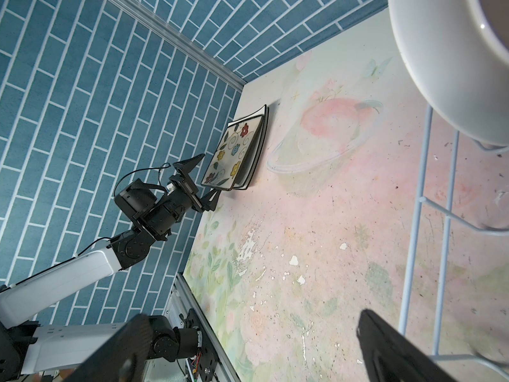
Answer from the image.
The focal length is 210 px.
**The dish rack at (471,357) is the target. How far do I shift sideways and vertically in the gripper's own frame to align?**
You'd move 8.2 in to the right and 5.0 in down.

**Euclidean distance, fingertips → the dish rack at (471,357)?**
Something like 9.8 in.

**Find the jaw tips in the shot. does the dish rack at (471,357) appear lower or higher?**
The dish rack at (471,357) is lower in the shot.

